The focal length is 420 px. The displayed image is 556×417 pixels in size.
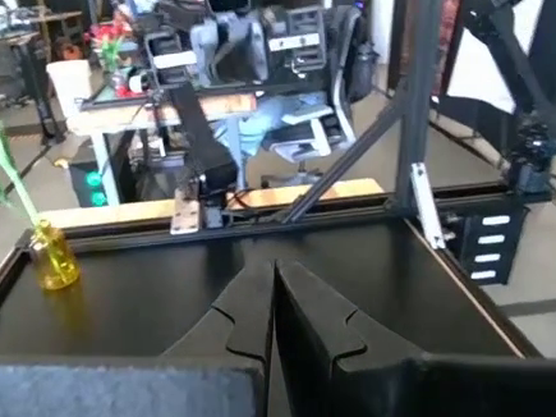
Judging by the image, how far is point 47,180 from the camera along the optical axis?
123.36 inches

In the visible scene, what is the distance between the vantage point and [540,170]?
82.0 centimetres

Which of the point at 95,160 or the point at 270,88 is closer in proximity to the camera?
the point at 270,88

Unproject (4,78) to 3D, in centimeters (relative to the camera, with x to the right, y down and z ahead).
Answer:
(-341.9, -162.6, 482.8)

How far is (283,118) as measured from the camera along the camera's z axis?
2136 millimetres

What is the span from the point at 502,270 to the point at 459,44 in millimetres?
2554

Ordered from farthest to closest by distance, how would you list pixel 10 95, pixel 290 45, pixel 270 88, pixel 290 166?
pixel 10 95 → pixel 290 166 → pixel 270 88 → pixel 290 45

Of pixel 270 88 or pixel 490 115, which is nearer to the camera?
pixel 270 88

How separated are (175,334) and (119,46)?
1.644 metres

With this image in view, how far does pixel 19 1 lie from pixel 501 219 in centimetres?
555.3

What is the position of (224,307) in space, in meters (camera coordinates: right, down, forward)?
(-0.010, 0.018, 0.074)

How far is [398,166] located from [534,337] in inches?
51.46

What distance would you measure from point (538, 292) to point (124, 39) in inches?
85.09

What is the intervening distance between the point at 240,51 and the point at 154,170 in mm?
2288

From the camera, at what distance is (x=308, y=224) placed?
2.583 feet

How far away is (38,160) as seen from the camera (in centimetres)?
351.8

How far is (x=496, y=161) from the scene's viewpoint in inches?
128.63

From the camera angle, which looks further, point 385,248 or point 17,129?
point 17,129

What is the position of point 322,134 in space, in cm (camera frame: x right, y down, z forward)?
(22.7, -38.4, 219.4)

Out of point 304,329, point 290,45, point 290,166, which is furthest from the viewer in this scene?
point 290,166

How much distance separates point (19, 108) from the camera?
498.9 cm

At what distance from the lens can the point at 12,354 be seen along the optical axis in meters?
0.531

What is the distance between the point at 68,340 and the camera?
0.553 meters
